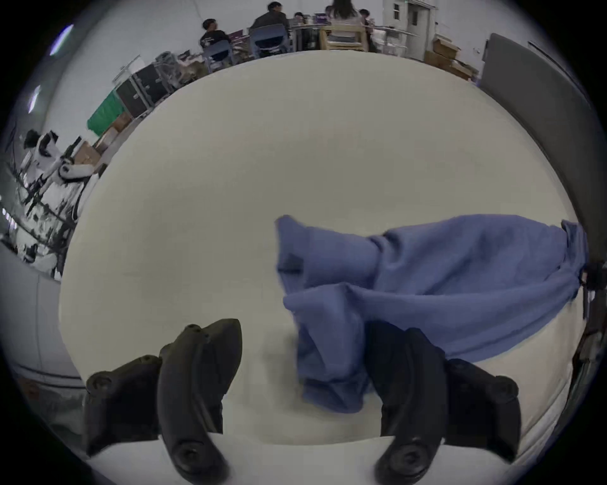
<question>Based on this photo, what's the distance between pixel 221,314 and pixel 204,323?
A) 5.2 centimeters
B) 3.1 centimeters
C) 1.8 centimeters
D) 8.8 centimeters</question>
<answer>B</answer>
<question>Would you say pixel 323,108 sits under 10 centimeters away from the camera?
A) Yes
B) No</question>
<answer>B</answer>
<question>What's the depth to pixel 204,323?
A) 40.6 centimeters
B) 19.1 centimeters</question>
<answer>B</answer>
